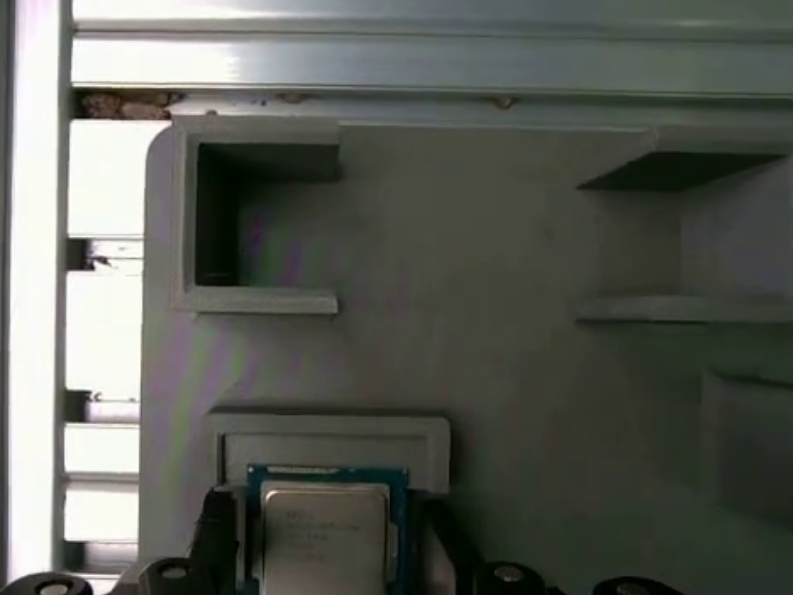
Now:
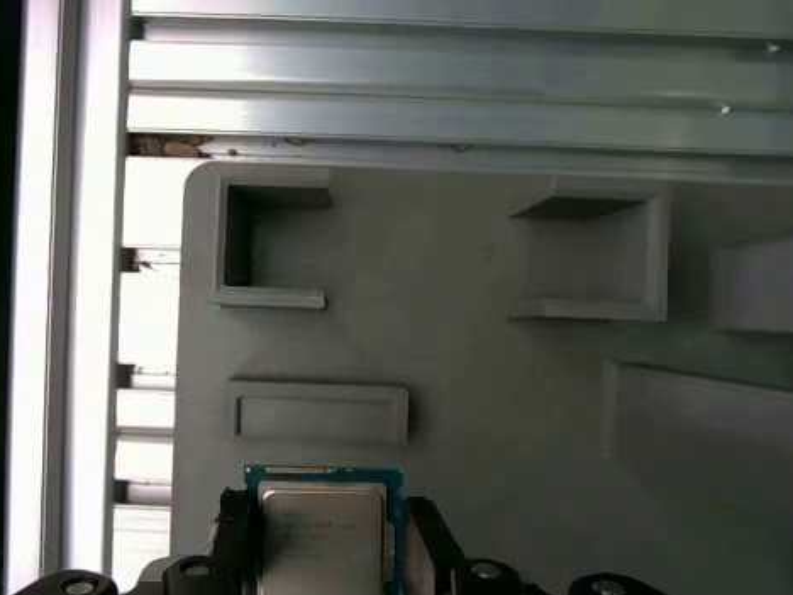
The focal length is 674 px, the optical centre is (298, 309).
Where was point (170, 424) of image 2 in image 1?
[134, 468]
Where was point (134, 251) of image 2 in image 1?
[87, 243]
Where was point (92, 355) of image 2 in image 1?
[32, 378]
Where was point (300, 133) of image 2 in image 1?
[297, 84]
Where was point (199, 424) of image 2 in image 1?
[169, 467]
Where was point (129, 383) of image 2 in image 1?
[83, 415]
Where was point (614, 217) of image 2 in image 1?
[724, 183]
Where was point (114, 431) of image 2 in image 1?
[63, 477]
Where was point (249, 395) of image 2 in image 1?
[236, 432]
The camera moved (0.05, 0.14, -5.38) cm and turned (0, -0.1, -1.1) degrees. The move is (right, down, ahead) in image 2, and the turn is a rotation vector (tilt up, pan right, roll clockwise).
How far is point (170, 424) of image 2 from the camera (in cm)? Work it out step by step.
In image 1: (134, 468)
Lens distortion: small
Without the rotation = (134, 468) rotated by (0, 0.1, 1.1) degrees = (132, 465)
Parallax in y = 465 - 424 = 41 px
Pixels from centre = 465 - 309 = 156 px
Depth = (focal length · move down - pixels from centre · move ahead) / parallax = (674 · 0.14 - 156 · (-5.38)) / 41 = (94.36 - (-839.28)) / 41 = 933.64 / 41 = 22.8 cm
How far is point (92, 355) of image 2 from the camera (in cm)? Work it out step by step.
In image 1: (32, 378)
Lens distortion: small
Without the rotation = (32, 378) rotated by (0, 0.1, 1.1) degrees = (32, 373)
Parallax in x = 32 - 92 = -60 px
Pixels from centre = 32 - 298 = -266 px
Depth = (focal length · move right - pixels from centre · move ahead) / parallax = (674 · 0.05 - (-266) · (-5.38)) / (-60) = (33.7 - 1431.08) / (-60) = -1397.38 / (-60) = 23.3 cm
